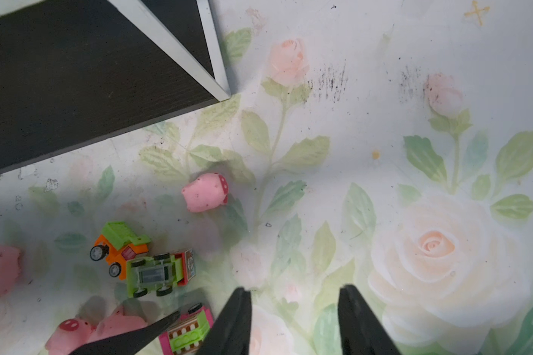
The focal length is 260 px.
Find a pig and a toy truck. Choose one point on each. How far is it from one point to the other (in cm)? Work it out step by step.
Pig: at (205, 193), depth ≈ 24.0 cm
Toy truck: at (121, 245), depth ≈ 24.2 cm
Gap across the image ≈ 9.2 cm
Depth gap = 24.2 - 24.0 = 0.2 cm
Total distance = √(gap across the image² + depth gap²) = √(9.2² + 0.2²) = 9.2 cm
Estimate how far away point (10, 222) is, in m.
0.283
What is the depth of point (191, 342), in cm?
23.1
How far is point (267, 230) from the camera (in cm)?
25.8
